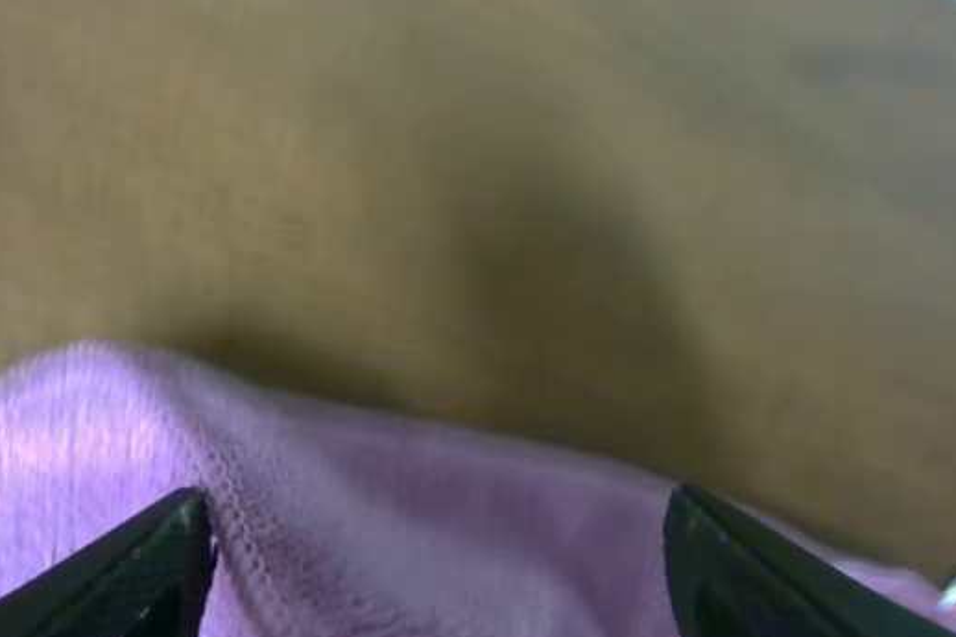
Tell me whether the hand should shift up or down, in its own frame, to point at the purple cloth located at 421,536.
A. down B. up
A. down
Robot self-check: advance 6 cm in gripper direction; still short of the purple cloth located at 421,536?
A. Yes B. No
B. No
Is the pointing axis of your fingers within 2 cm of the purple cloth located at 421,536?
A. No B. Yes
A. No
